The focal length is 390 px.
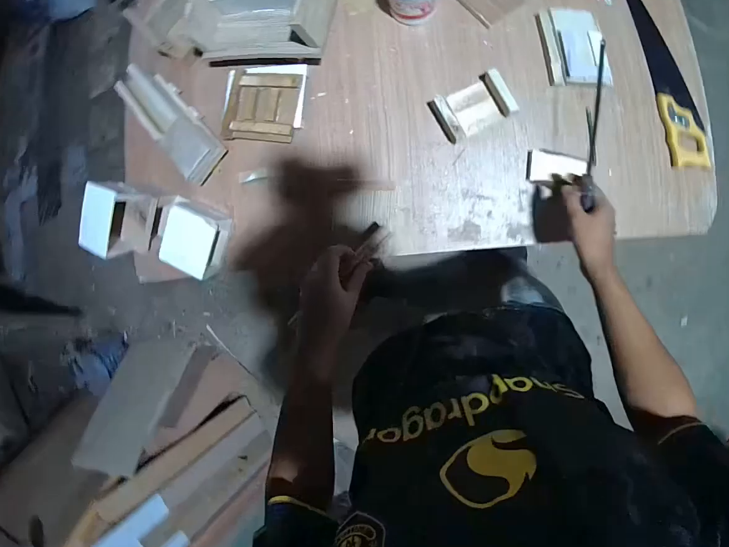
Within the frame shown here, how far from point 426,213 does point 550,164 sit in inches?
8.81

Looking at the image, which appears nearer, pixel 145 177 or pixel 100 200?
pixel 100 200

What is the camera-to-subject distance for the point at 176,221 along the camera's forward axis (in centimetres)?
60.4

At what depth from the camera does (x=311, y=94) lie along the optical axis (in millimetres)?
610

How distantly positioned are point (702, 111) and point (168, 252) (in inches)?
41.28

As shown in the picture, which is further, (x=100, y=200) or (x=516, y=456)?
(x=100, y=200)

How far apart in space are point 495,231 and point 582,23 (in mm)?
412

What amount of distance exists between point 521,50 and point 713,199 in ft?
1.596

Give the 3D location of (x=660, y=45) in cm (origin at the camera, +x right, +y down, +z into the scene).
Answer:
(55.4, -45.0, 47.4)

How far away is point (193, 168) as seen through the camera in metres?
0.602

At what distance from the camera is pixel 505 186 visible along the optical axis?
23.25 inches

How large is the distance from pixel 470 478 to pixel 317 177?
20.41 inches

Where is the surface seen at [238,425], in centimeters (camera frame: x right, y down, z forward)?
(-54.8, 63.9, 148.6)

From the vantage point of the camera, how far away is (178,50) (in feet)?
2.047

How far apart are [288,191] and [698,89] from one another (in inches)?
32.56

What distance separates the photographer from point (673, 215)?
1.755 feet

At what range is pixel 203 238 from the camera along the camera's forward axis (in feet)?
1.970

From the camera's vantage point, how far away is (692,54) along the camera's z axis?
0.457 meters

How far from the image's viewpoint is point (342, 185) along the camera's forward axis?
0.631 meters

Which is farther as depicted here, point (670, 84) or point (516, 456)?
point (670, 84)

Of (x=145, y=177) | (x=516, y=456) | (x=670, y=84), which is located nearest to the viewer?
(x=516, y=456)

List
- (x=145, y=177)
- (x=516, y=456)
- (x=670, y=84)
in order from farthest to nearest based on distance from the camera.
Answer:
(x=145, y=177), (x=670, y=84), (x=516, y=456)

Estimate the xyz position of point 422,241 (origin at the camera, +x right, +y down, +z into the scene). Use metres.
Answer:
(0.096, -0.053, 0.628)
